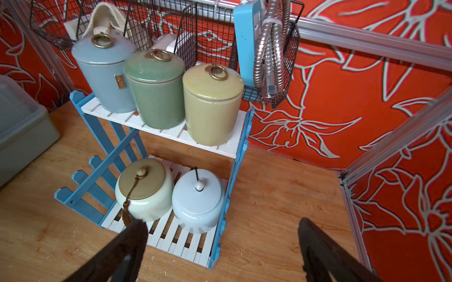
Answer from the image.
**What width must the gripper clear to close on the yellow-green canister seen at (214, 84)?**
72 mm

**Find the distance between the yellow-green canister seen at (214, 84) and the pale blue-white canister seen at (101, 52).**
160 mm

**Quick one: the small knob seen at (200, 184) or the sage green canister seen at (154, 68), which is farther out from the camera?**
the small knob

